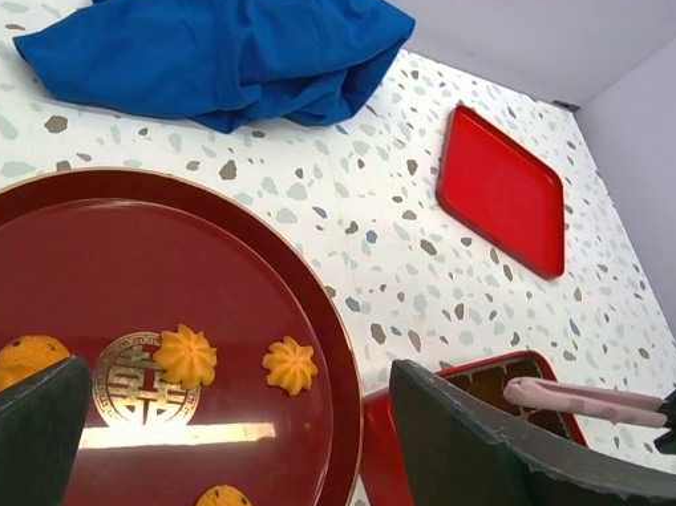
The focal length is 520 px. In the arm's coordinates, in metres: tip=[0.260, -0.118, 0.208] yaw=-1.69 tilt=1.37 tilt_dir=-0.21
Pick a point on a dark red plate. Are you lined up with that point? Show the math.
Dark red plate: at (94, 259)
Where the gripper would land if it went straight down: (111, 474)
Gap right in the image ≈ -0.032 m
Gap up in the image ≈ 0.137 m
Image right, in the arm's axes = (cos(yaw), sin(yaw)) = (cos(-1.69), sin(-1.69)) = (-0.119, -0.993)
Image up, in the arm's axes = (-sin(yaw), cos(yaw)) = (0.993, -0.119)
Move = gap right * image right + gap up * image up = -0.032 * (-0.119, -0.993) + 0.137 * (0.993, -0.119) = (0.140, 0.015) m
Target = tip + move = (0.260, -0.118) + (0.140, 0.015) = (0.400, -0.103) m
Length of the move = sqrt(0.140^2 + 0.015^2) = 0.141 m
Lined up (within 0.02 m)? 0.141 >= 0.02, so no
